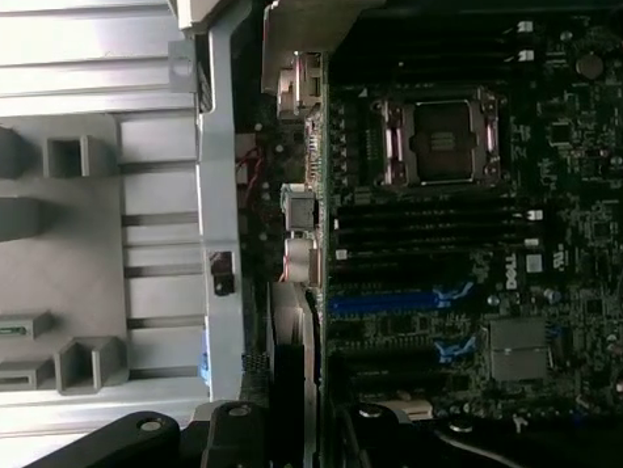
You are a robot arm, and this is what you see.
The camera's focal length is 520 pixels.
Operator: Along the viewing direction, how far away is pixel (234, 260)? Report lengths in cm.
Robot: The camera is 23.1 centimeters from pixel (234, 260).
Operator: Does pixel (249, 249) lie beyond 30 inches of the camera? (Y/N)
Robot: N
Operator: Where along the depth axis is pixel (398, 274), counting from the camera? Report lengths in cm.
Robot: The camera is 39.1 centimeters from pixel (398, 274).
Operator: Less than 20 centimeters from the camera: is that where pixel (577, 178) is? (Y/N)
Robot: N
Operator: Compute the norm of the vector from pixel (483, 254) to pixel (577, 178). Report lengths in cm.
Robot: Roughly 9.2 centimeters in a straight line.
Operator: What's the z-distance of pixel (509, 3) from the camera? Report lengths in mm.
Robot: It's roughly 366 millimeters from the lens.
